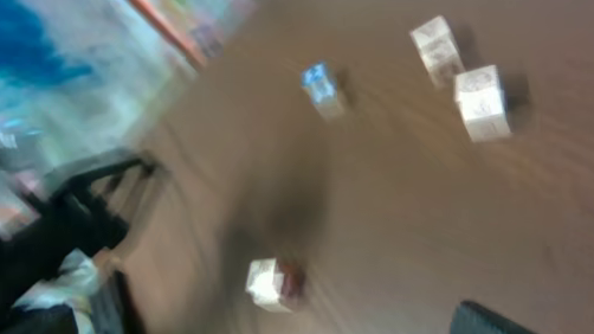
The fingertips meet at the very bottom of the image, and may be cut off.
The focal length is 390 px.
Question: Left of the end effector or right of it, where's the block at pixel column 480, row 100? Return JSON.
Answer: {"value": "right"}

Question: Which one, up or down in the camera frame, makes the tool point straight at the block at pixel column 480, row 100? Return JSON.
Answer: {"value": "up"}

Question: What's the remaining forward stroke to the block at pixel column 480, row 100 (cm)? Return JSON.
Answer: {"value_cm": 23.5}

